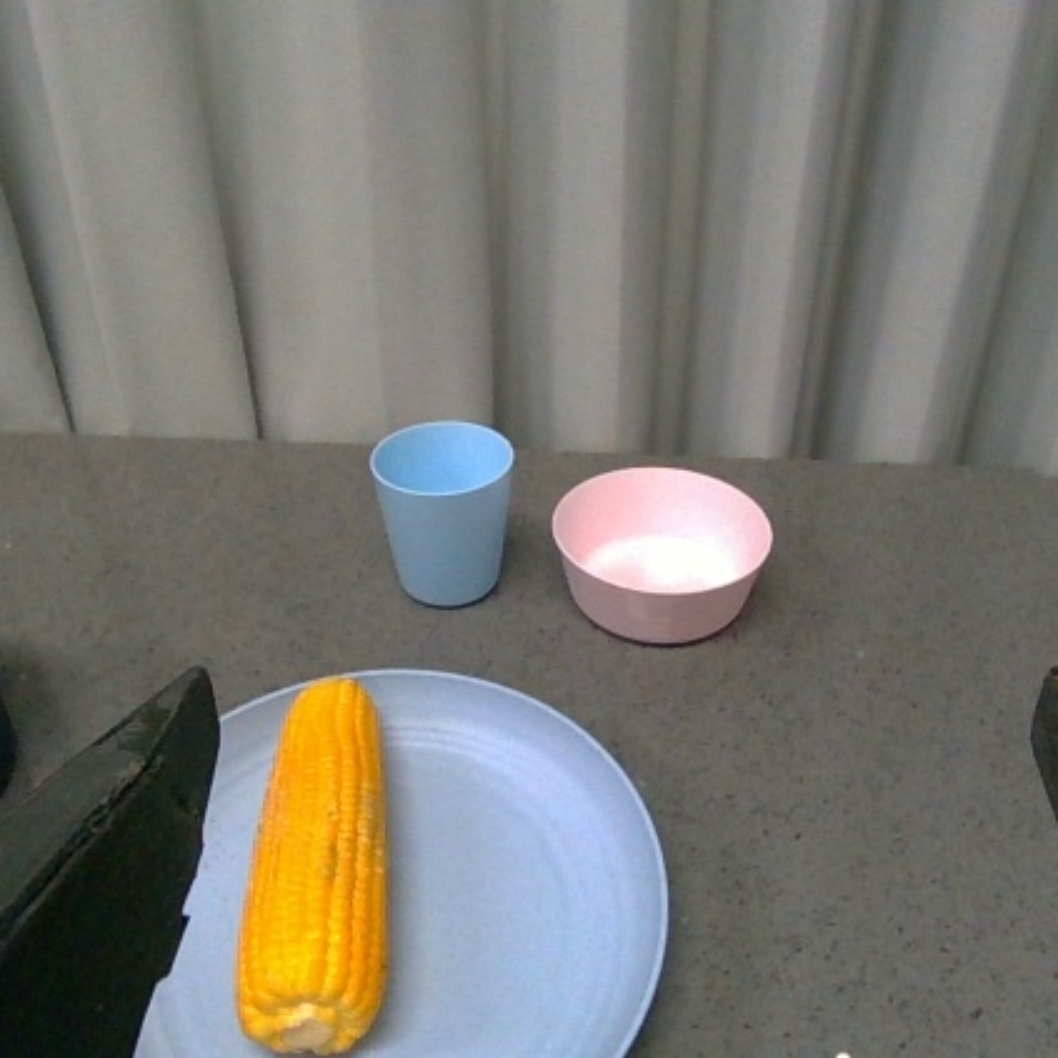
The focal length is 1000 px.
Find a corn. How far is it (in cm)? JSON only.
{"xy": [318, 861], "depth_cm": 36.0}
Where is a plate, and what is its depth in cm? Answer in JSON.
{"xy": [523, 861], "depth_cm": 40.9}
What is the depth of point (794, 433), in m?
0.730
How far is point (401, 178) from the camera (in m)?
0.622
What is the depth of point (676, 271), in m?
0.686
